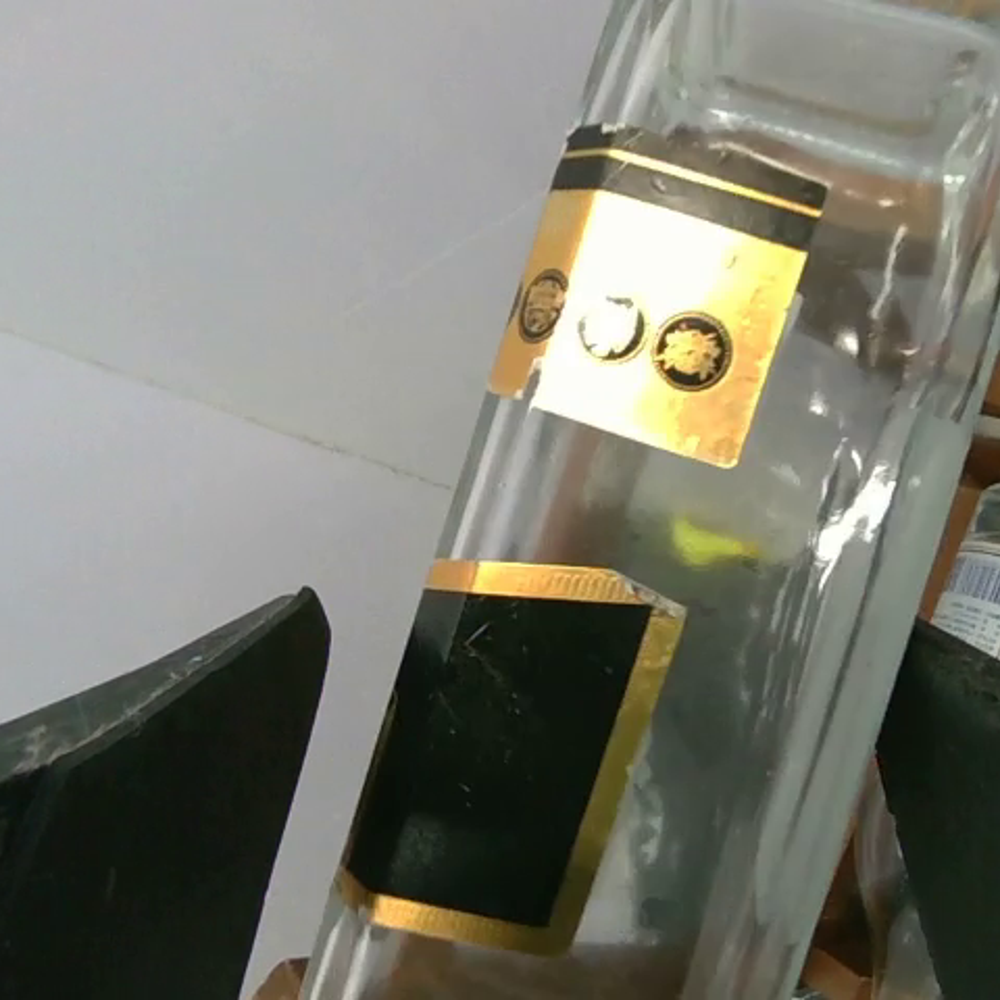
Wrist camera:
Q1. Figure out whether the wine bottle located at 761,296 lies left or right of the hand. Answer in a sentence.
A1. To reach the wine bottle located at 761,296, the hand has to go right.

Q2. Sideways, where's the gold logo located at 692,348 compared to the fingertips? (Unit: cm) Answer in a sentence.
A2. The side-to-side move that centers the gripper on the gold logo located at 692,348 is 1.3 cm right.

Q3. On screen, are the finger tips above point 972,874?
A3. Yes.

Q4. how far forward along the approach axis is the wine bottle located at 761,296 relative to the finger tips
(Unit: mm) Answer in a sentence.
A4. In the gripper's forward direction, the gap from the tips to the wine bottle located at 761,296 measures 7 mm.

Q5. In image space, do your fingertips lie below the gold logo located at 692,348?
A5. Yes.

